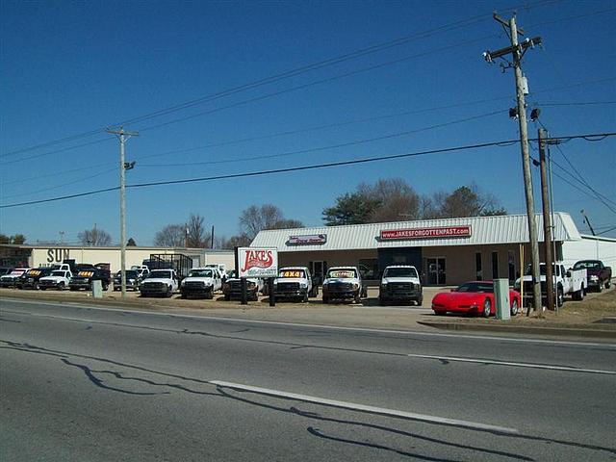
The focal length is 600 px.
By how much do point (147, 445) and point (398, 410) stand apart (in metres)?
3.01

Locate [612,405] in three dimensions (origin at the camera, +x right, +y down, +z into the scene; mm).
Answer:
(3804, 2181, 7535)

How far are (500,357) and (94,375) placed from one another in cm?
740

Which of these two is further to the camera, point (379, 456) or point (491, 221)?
point (491, 221)

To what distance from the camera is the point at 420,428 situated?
6586mm

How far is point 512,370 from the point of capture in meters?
10.1

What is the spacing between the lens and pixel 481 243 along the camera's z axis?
136 feet

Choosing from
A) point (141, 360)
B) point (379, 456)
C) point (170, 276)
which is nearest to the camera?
point (379, 456)

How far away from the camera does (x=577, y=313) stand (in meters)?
22.2

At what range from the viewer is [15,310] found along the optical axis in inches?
1003

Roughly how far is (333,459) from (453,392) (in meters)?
3.35

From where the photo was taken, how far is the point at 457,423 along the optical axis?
6773mm

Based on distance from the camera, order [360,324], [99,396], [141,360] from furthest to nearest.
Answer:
[360,324] > [141,360] > [99,396]

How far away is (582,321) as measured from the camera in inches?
722

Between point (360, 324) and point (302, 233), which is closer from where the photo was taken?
point (360, 324)

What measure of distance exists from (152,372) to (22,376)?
214 centimetres

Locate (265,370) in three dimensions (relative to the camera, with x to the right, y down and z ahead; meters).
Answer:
(-0.74, 2.41, 10.44)

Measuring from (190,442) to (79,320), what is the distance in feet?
52.5

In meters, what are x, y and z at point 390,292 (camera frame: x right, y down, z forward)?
(3.84, 2.85, 28.17)

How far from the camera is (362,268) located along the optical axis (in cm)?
4850

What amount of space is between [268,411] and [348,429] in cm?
129

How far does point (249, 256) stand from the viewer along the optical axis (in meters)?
30.7

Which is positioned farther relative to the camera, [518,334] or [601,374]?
[518,334]
